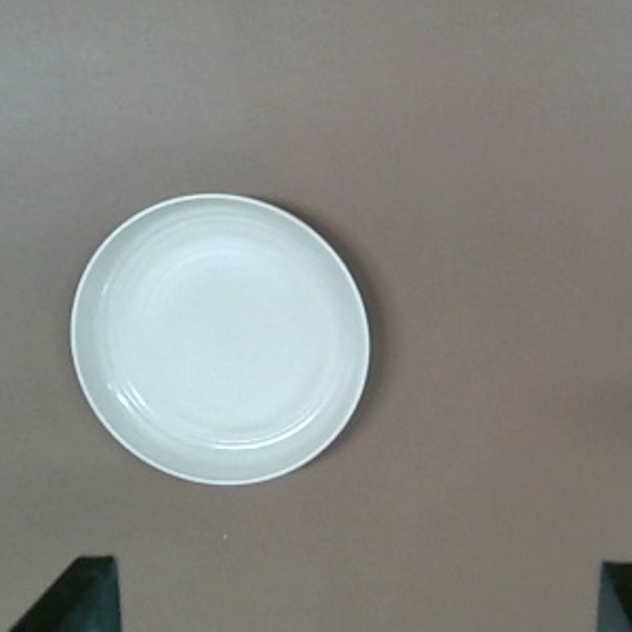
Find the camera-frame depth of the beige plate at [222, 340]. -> 0.556 m.
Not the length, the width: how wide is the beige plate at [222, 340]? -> 0.200 m.
